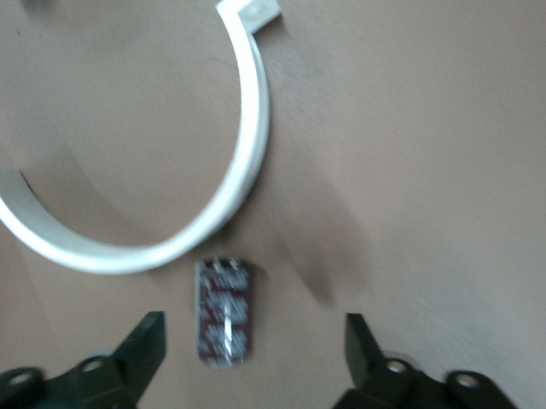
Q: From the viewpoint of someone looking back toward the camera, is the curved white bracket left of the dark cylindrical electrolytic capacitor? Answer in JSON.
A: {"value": "no"}
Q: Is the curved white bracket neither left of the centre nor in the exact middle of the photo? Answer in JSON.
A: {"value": "no"}
